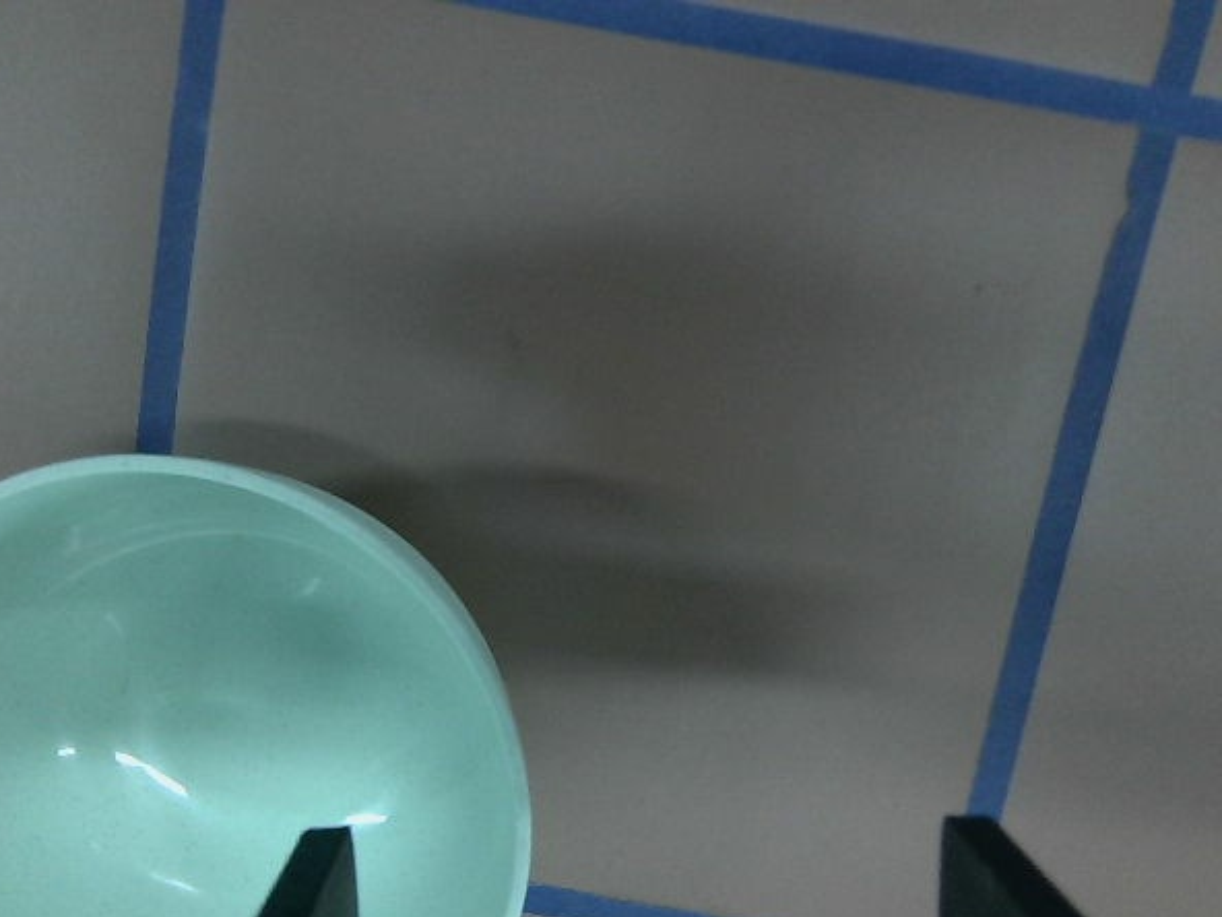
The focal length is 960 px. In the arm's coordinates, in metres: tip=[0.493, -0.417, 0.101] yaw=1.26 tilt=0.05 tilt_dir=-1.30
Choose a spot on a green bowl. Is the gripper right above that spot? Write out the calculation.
Green bowl: pixel (178, 661)
Where the gripper would land: (632, 665)
Offset right in the picture ≈ -0.118 m
Offset up in the picture ≈ 0.005 m
Picture right, in the arm's axes = (cos(yaw), sin(yaw)) = (cos(1.26), sin(1.26)) = (0.306, 0.952)
Picture up, in the arm's axes = (-sin(yaw), cos(yaw)) = (-0.952, 0.306)
Move = offset right × picture right + offset up × picture up = -0.118 × (0.306, 0.952) + 0.005 × (-0.952, 0.306) = (-0.041, -0.111) m
New position = tip + move = (0.493, -0.417) + (-0.041, -0.111) = (0.452, -0.528) m
Length of the move = √((-0.041)² + (-0.111)²) = 0.118 m
Lined up (within 0.02 m)? 0.118 ≥ 0.02, so no
